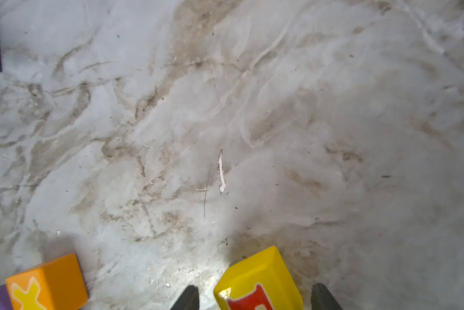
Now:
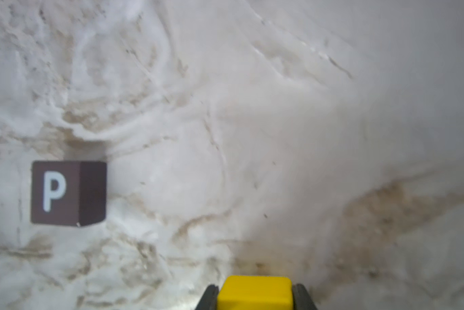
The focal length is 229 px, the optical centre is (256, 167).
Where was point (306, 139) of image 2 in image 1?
out of view
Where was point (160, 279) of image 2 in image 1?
[48, 111]
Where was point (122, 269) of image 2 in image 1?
[19, 111]
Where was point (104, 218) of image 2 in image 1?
[0, 70]
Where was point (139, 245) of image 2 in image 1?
[30, 86]
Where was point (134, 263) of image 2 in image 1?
[27, 103]
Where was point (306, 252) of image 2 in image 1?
[150, 58]
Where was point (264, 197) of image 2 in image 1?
[116, 20]
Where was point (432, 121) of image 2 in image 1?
out of view
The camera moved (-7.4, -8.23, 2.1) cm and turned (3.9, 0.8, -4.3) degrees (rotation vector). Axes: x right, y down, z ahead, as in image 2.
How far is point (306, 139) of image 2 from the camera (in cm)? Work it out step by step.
Same point in image 1: out of view, so can't triangulate
Estimated depth: about 10.0 cm
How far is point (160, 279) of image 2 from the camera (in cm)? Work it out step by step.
Same point in image 1: (48, 111)
Lens distortion: small, but non-square pixels can throw off triangulation
Estimated depth: about 11.3 cm
